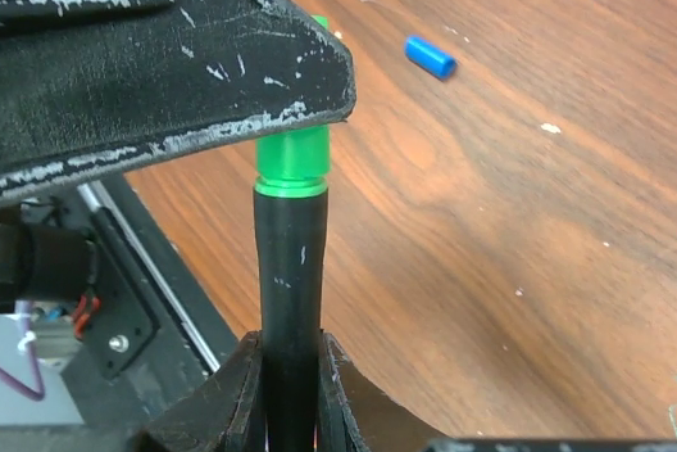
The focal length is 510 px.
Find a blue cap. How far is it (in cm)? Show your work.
Position in the image: (421, 52)
Opposite edges: (406, 42), (451, 71)
Size in pixels = sqrt((451 - 406)**2 + (71 - 42)**2) = 54 px
Real size ~ 3.2 cm
Distance from the camera = focal length * real size / size in pixels = 510 * 3.2 / 54 = 30.2 cm
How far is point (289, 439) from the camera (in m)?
0.127
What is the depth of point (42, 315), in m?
0.448
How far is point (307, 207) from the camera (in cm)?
10.2
